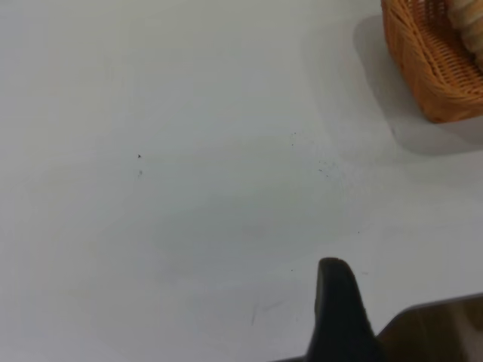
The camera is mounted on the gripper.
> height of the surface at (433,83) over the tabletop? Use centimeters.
It's 9 centimetres up.
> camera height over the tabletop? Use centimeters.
The camera is at 43 centimetres.
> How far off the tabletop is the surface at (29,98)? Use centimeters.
Its height is 0 centimetres.
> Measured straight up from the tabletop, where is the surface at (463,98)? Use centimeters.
It's 9 centimetres up.
